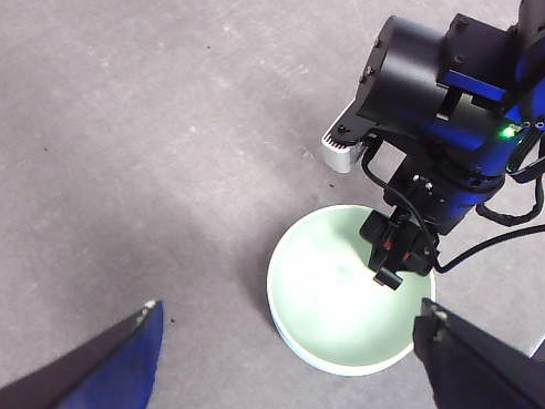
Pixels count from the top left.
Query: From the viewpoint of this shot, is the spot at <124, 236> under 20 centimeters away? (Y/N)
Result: N
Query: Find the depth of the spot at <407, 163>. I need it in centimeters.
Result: 36.3 centimeters
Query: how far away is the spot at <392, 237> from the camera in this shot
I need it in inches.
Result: 15.9 inches
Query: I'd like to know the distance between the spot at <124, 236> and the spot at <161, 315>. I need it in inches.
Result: 16.0 inches
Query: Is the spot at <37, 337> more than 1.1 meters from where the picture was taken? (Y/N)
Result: N
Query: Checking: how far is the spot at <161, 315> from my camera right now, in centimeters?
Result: 12.3 centimeters
